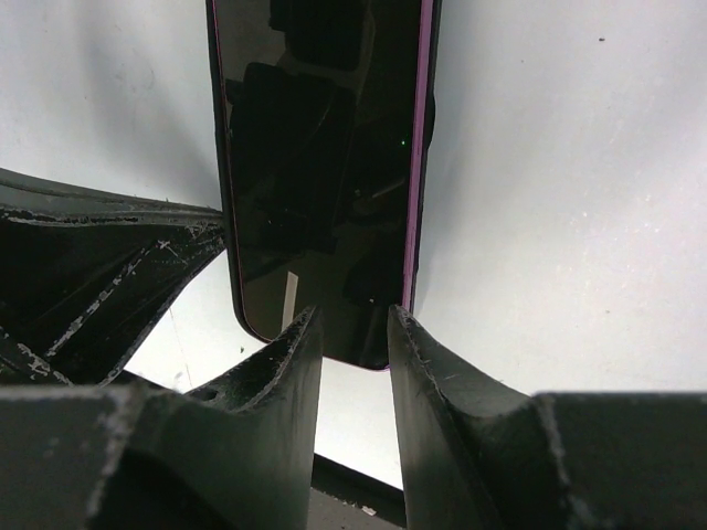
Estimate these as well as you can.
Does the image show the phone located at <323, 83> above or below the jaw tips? Above.
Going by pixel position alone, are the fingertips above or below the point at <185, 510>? Above.
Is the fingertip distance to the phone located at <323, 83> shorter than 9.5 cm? Yes.
